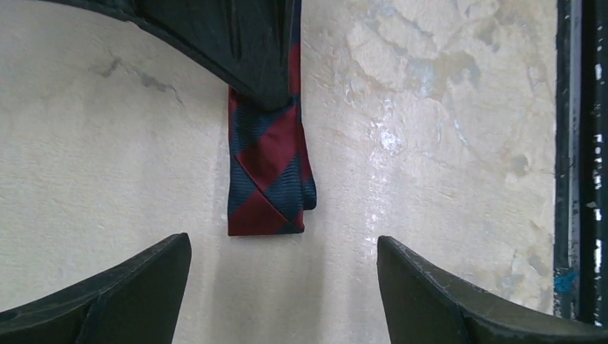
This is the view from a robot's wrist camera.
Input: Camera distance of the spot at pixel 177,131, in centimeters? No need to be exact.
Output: 19cm.
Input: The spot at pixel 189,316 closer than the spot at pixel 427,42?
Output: Yes.
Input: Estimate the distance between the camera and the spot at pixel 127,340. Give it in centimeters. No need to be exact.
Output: 9cm.
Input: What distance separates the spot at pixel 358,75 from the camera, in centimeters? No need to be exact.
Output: 21cm.
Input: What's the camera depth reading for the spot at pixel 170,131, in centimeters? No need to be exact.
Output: 19cm.
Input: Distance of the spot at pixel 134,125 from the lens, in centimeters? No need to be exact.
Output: 19cm.
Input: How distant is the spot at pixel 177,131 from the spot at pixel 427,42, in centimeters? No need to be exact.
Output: 15cm.
